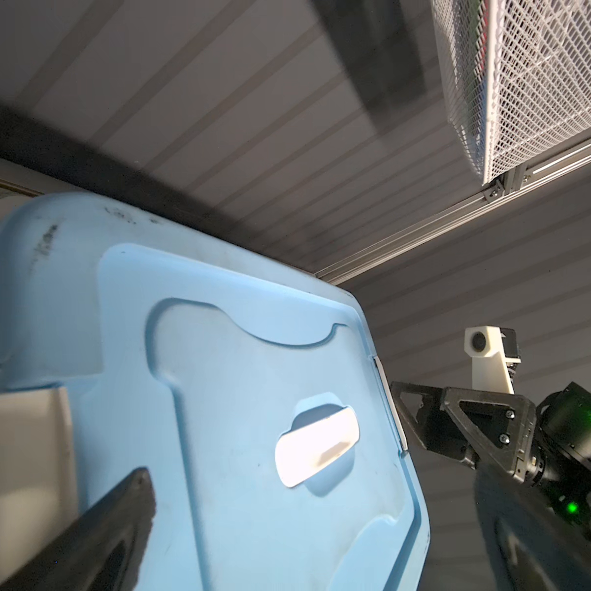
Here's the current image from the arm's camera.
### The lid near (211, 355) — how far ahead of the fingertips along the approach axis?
0.072 m.

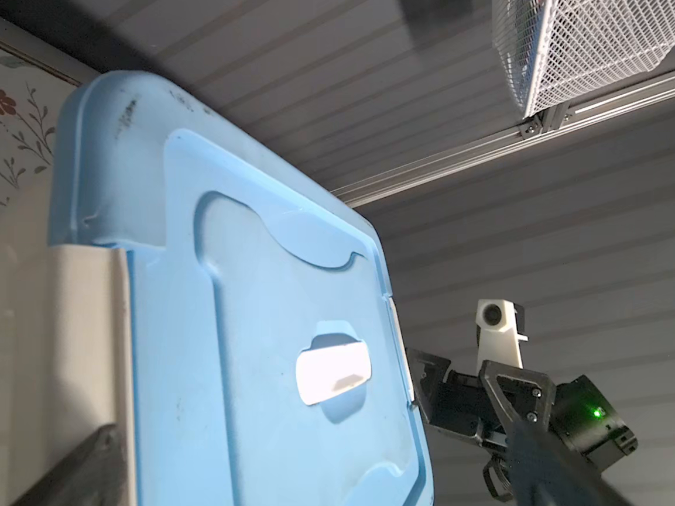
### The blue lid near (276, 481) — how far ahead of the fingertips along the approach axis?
0.040 m.

